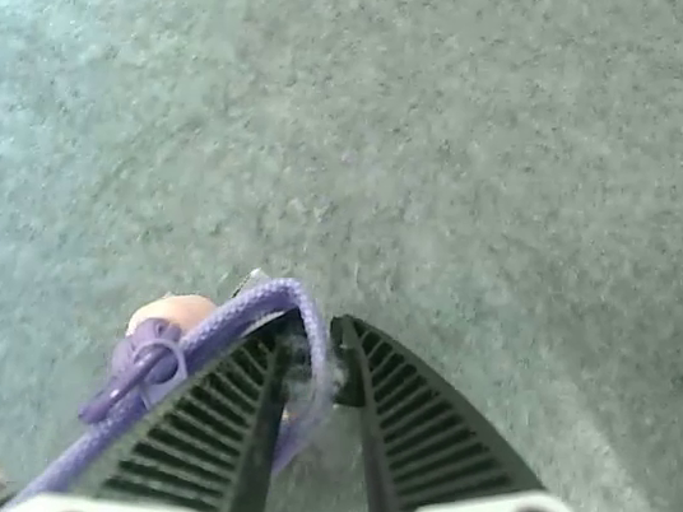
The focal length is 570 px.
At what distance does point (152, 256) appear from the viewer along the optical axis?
32.6 centimetres

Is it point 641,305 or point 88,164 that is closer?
point 641,305

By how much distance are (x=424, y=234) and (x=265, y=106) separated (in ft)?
0.40

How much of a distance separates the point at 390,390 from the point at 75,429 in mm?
260

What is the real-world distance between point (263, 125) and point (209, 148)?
0.111ft

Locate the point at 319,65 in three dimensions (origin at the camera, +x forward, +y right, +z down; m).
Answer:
(0.345, -0.013, -0.115)

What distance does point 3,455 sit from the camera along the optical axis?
0.31 metres

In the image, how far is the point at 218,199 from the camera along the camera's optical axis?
0.33 meters

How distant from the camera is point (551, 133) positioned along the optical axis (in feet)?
1.08

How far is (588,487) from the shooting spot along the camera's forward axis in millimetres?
292

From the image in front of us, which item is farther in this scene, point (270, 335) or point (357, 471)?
point (357, 471)

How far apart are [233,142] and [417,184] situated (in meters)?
0.11

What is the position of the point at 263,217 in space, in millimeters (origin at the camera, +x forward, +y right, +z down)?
(328, -44, -22)

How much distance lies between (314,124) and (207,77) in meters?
0.07

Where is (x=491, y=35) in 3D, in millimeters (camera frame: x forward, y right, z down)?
(344, 91, -135)

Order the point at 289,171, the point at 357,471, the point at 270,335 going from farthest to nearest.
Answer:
the point at 289,171, the point at 357,471, the point at 270,335

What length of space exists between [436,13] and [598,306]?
0.20 metres

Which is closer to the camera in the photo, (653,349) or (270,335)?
(270,335)

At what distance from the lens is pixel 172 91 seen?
1.134 feet

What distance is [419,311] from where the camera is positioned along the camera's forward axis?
31.3 cm

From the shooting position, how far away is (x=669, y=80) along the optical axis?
1.093ft

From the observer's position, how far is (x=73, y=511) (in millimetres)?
66

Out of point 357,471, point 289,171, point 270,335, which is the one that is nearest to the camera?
point 270,335
